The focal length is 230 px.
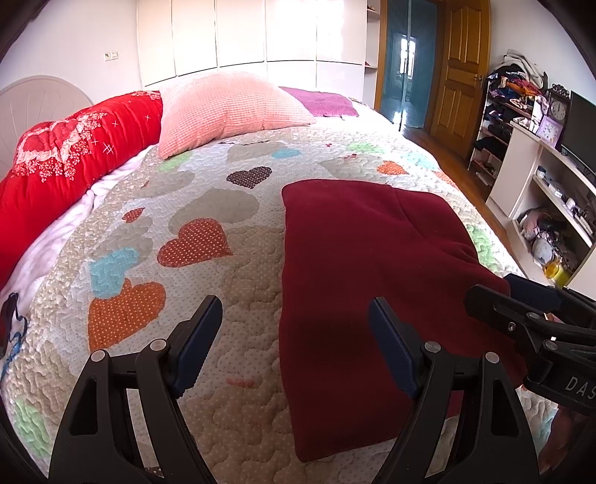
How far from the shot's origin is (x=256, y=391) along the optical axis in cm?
14.6

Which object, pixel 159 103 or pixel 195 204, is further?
pixel 159 103

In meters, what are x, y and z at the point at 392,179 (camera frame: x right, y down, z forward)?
(0.168, -0.112, 0.362)

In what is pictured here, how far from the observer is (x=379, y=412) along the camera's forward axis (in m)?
0.093

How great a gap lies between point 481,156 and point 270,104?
2.116 m

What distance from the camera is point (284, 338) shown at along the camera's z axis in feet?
0.455

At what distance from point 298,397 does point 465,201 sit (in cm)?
40.9

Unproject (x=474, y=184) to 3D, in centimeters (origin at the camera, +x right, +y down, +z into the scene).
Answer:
(153.1, -51.7, 148.4)

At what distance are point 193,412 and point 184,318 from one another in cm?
8.8

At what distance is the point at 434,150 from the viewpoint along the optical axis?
196.6 centimetres

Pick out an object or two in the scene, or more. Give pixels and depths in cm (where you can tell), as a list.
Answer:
- dark red garment [358,268]: 16.3 cm
- red quilt [67,164]
- bed [242,238]: 26.5 cm
- pink pillow [231,108]: 46.4 cm

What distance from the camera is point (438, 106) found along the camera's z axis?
6.769 feet

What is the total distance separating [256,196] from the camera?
0.331m

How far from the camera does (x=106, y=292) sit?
0.667 ft

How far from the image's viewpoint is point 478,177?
5.181 ft

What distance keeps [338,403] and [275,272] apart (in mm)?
149

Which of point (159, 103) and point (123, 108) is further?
point (159, 103)

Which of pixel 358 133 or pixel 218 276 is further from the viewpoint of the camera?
pixel 358 133
